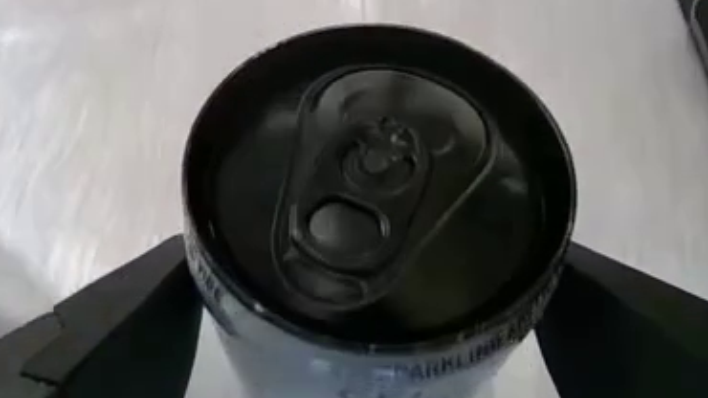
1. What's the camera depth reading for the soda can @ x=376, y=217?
~0.082 meters
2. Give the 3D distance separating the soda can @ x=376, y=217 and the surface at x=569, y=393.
~0.042 meters
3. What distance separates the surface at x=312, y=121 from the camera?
~0.093 meters
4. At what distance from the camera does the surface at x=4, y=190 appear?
~0.273 meters
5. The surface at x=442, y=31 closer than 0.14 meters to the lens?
No
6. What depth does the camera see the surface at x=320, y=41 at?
~0.102 meters
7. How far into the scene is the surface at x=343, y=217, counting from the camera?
~0.083 meters
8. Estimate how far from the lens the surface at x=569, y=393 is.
~0.096 meters
